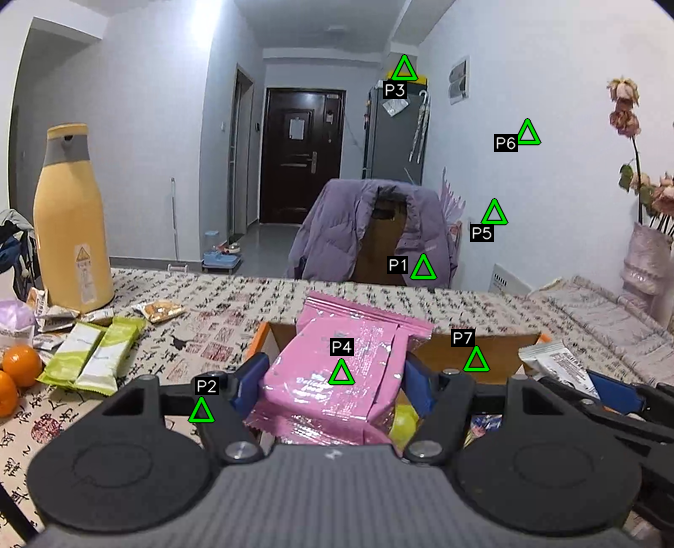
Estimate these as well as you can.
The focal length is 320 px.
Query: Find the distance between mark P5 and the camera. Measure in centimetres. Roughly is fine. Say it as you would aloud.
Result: One hundred fifty-one centimetres.
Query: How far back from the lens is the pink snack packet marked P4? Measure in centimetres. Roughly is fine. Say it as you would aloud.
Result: Thirteen centimetres.
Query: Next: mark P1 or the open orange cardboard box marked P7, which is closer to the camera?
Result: The open orange cardboard box marked P7.
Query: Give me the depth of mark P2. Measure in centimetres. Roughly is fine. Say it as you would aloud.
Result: Eight centimetres.
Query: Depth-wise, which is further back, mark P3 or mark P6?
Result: Mark P3.
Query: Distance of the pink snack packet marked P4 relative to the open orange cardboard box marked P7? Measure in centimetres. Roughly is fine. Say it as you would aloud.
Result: Twenty-six centimetres.
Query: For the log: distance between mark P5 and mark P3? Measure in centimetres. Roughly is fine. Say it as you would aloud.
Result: Two hundred fifty-seven centimetres.
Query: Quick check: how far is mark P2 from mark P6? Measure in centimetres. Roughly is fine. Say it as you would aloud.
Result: One hundred fifty-eight centimetres.
